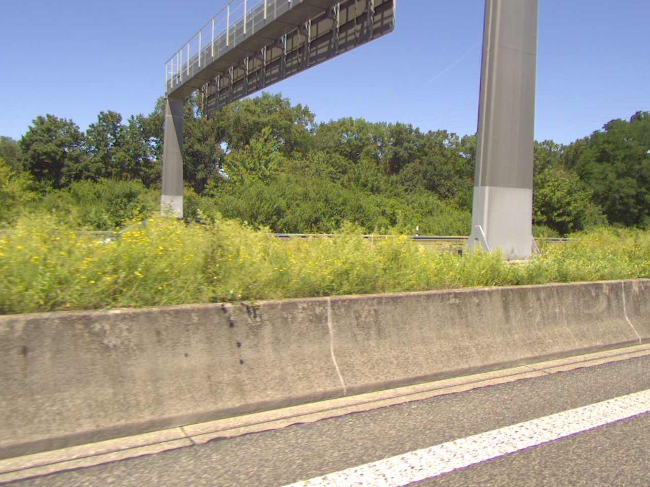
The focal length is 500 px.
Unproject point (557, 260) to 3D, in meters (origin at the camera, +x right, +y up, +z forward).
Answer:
(3.05, -0.21, 6.98)

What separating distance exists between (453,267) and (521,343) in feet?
3.67

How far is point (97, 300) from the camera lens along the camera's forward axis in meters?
3.70

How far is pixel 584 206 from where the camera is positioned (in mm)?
49744

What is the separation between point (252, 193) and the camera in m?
29.2

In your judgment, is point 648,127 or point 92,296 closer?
point 92,296

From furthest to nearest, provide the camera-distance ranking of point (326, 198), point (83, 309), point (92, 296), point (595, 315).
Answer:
point (326, 198)
point (595, 315)
point (92, 296)
point (83, 309)

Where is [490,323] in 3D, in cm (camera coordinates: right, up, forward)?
(186, -87, 594)

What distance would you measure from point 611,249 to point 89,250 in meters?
8.71

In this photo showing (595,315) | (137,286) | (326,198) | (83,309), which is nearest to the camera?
(83,309)

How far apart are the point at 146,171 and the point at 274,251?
6217 centimetres

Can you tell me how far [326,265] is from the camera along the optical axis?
507 cm

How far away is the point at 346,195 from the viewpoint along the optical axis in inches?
1314

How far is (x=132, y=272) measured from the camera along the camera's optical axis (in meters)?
4.11

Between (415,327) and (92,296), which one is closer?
(92,296)

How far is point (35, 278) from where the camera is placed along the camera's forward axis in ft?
12.2

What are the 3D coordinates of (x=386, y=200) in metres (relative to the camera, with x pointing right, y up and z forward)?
(4.72, 3.29, 40.04)

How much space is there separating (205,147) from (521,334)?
193ft

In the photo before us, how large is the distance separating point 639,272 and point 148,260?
23.8ft

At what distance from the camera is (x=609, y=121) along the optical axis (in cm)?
5510

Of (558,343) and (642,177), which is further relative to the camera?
(642,177)

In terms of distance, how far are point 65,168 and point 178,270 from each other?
59366 mm

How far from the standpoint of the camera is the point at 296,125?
77.2 meters
